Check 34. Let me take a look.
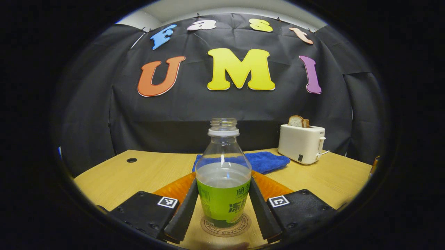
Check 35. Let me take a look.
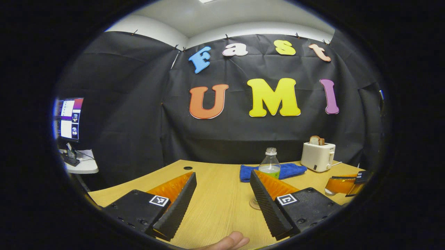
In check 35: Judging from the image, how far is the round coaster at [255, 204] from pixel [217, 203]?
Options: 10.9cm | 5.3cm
10.9cm
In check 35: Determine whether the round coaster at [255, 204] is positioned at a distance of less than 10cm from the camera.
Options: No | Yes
No
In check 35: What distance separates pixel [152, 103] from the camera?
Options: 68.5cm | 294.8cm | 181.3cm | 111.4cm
68.5cm
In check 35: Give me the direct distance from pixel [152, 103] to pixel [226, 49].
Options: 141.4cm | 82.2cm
82.2cm
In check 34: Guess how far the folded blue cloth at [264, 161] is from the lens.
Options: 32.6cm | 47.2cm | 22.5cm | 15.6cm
32.6cm
